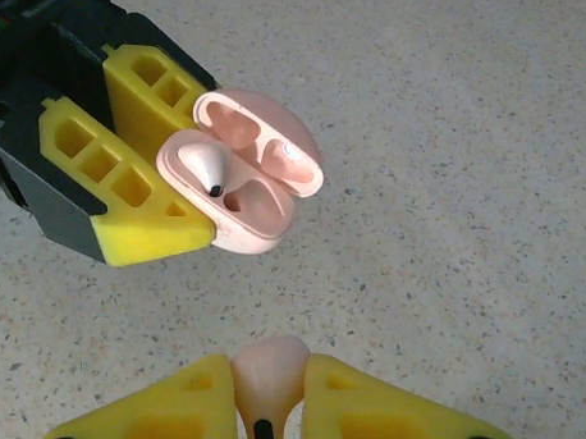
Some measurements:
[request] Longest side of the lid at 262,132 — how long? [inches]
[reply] 1.7
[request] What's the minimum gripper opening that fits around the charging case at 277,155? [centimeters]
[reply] 4.2
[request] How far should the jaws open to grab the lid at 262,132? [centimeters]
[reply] 2.1
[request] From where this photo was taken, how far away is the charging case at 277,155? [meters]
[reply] 0.161
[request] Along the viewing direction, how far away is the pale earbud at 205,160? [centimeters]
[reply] 15.1
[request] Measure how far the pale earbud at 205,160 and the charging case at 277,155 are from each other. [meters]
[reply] 0.024
